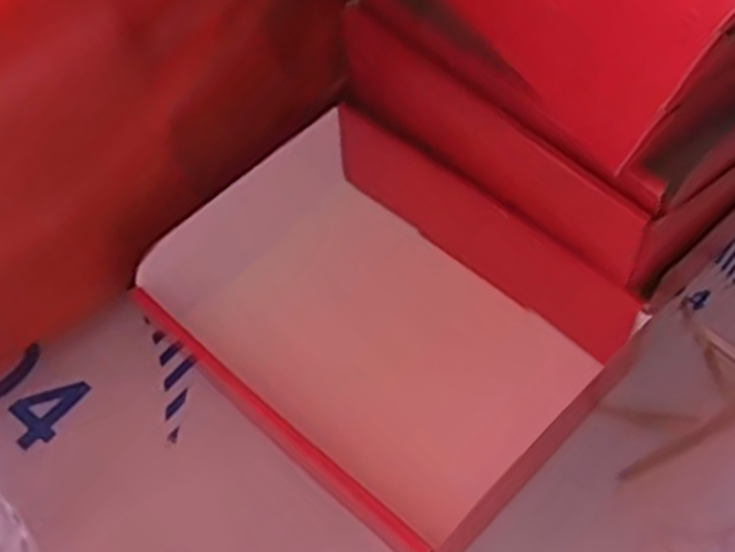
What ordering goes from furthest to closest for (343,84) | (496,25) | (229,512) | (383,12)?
(343,84) > (383,12) > (229,512) > (496,25)

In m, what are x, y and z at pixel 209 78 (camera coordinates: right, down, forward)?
(-0.066, -0.082, 0.383)

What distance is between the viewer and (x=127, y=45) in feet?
1.13

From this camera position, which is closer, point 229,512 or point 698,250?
point 229,512

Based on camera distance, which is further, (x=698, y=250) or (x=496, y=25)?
(x=698, y=250)

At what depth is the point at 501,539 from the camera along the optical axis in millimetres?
351

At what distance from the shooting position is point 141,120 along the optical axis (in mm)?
370

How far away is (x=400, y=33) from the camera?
0.40 meters

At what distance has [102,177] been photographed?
37.9 centimetres

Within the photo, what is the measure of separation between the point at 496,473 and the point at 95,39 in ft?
0.74

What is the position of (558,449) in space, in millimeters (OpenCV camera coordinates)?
(80, 72, 373)

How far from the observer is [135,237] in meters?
0.41

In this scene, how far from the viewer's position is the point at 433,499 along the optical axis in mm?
355

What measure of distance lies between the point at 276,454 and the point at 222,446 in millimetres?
26

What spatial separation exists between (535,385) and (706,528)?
0.09 m

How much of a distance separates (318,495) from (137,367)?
110 millimetres

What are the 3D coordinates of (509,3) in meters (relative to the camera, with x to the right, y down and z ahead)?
(0.050, -0.095, 0.317)

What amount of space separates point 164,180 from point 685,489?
25.2cm

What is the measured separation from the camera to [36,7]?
312mm

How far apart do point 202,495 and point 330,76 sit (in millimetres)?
205

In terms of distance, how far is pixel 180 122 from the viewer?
384 millimetres

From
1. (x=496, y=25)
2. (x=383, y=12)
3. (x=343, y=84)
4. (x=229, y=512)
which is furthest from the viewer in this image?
(x=343, y=84)
